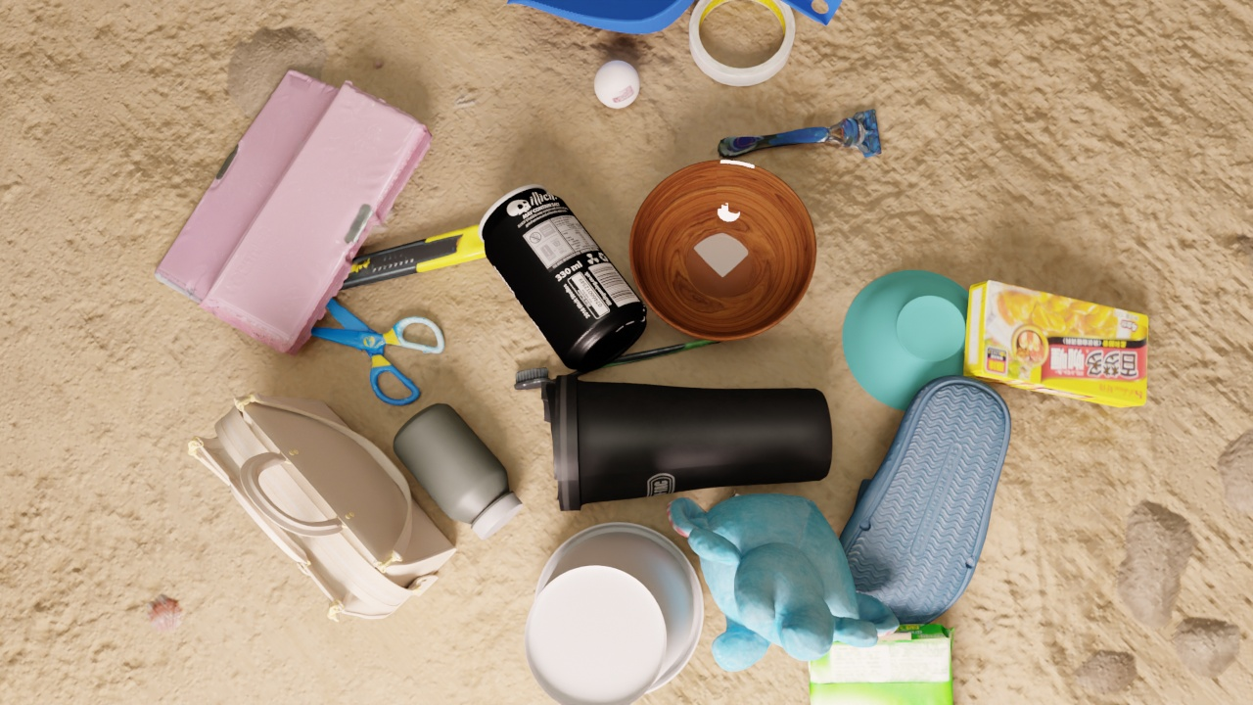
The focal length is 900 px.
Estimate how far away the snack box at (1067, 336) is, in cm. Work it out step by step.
Opposite edges: (966, 325), (1146, 365)
Actual size across the view ≈ 14.5 cm
Size in pixels = √((1146 - 966)² + (365 - 325)²) = 184 px
Distance = focal length · actual size / size in pixels = 900 · 14.5 / 184 = 70.9 cm
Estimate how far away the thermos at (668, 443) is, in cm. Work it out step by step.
Opposite edges: (552, 445), (829, 410)
Actual size across the view ≈ 21.8 cm
Size in pixels = √((829 - 552)² + (445 - 410)²) = 279 px
Distance = focal length · actual size / size in pixels = 900 · 21.8 / 279 = 70.3 cm
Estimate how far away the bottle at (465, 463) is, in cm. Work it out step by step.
Opposite edges: (412, 416), (504, 525)
Actual size across the view ≈ 11.5 cm
Size in pixels = √((504 - 412)² + (525 - 416)²) = 143 px
Distance = focal length · actual size / size in pixels = 900 · 11.5 / 143 = 72.4 cm
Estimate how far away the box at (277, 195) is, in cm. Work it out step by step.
Opposite edges: (367, 94), (221, 320)
Actual size across the view ≈ 23.3 cm
Size in pixels = √((367 - 221)² + (320 - 94)²) = 269 px
Distance = focal length · actual size / size in pixels = 900 · 23.3 / 269 = 78.0 cm
